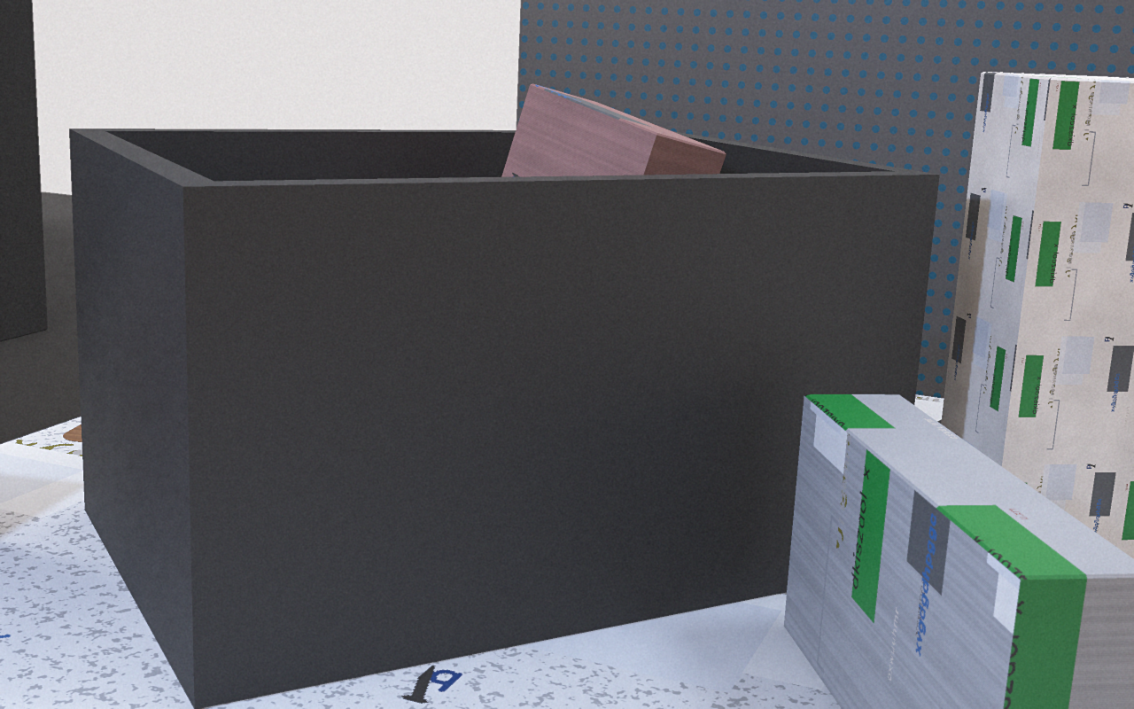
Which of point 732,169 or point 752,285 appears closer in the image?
point 752,285

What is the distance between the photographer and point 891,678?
1.371ft

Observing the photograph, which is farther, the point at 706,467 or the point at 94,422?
the point at 94,422

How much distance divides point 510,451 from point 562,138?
0.15 metres

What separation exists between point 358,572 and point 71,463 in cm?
27.7

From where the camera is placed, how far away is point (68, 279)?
14.891 feet

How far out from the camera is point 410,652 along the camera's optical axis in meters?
0.48

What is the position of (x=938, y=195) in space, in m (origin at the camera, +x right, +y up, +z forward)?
(0.309, 0.132, 1.129)

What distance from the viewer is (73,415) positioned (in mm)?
3048

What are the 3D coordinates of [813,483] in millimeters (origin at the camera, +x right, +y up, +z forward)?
(89, -47, 490)

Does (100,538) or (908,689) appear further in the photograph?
(100,538)

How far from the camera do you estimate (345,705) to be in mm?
450

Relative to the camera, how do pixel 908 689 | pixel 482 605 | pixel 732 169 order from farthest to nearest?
1. pixel 732 169
2. pixel 482 605
3. pixel 908 689

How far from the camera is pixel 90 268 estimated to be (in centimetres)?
55.0

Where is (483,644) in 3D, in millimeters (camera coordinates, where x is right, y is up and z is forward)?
(-30, -105, 490)

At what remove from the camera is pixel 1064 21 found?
1066mm

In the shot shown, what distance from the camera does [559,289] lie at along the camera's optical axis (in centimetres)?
47.1

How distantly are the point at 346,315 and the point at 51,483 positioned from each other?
0.28 m

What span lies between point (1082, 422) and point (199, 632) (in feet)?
1.16

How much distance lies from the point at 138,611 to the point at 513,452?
0.16 metres

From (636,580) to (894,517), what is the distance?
13.0 centimetres

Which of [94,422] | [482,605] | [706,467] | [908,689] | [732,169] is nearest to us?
[908,689]

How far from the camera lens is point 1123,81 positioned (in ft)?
1.71
